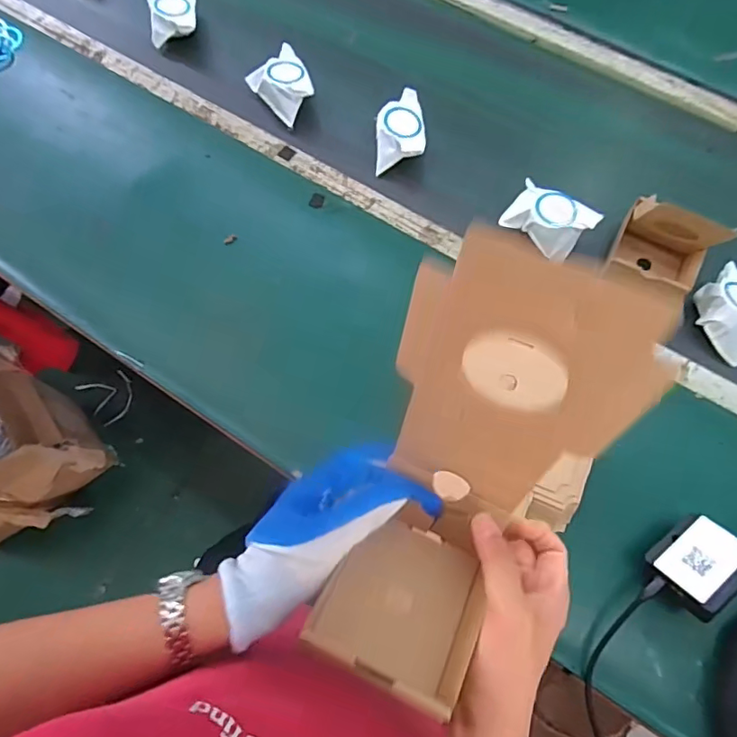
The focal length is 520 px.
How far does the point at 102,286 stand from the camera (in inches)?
25.36

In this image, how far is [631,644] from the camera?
50.9 cm

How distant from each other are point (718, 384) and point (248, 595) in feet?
1.96

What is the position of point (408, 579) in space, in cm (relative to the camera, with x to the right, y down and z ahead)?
(2.9, 15.3, 37.6)

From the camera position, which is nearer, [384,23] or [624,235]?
[624,235]

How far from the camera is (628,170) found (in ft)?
2.77

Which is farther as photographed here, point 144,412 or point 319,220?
point 144,412

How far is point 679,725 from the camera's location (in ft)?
1.62

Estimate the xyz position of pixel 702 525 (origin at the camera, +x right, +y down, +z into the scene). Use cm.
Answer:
(34.1, 16.1, 53.0)

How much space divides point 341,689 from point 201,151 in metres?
0.70

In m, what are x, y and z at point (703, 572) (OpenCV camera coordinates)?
(0.323, 0.197, 0.500)

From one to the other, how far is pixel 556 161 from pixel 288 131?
0.43m

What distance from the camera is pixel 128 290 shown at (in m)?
0.65

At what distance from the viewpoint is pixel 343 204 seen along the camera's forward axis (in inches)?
28.32

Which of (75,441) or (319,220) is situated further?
(75,441)

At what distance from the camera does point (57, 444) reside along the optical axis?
3.698ft

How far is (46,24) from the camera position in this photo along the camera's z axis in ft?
2.77

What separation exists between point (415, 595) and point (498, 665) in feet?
0.27

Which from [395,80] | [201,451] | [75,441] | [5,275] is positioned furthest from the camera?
[201,451]

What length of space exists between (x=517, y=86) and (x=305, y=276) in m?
0.47

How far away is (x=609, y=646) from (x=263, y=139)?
76.8 cm

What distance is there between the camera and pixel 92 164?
0.72 m

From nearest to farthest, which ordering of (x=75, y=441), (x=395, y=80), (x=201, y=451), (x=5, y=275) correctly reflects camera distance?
(x=5, y=275)
(x=395, y=80)
(x=75, y=441)
(x=201, y=451)
